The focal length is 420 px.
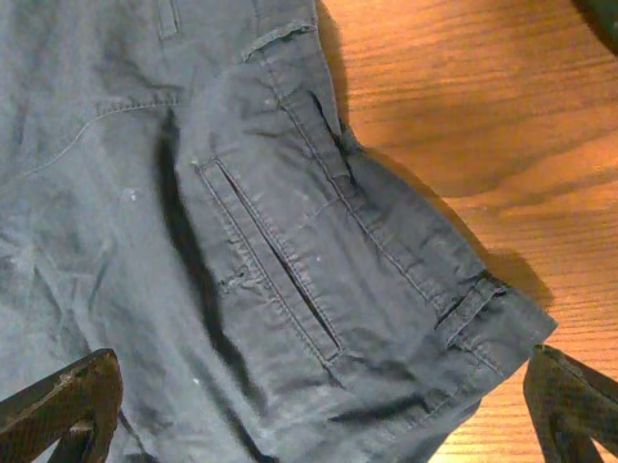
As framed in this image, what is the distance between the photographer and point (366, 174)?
0.555 ft

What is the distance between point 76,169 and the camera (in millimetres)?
197

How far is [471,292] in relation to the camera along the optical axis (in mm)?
151

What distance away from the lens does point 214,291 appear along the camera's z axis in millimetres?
172

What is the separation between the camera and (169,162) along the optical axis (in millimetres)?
186

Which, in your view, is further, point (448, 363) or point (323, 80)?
point (323, 80)

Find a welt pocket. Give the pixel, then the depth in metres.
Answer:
(265, 257), 0.172 metres

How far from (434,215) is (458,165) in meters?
0.108

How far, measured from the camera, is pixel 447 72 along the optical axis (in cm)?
26.2

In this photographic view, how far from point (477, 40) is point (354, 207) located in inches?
6.77

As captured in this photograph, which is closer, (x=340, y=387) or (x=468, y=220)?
(x=340, y=387)

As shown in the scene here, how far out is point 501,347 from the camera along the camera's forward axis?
144 millimetres

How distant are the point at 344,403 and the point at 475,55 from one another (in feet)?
0.735

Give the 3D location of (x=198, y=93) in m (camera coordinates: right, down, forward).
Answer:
(-0.051, -0.065, 0.196)

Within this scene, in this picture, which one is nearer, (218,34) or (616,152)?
(218,34)

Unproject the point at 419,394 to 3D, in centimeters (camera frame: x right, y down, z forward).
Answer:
(4.1, 6.0, 15.3)

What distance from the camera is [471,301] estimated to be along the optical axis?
150mm

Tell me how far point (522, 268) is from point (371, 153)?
0.373ft
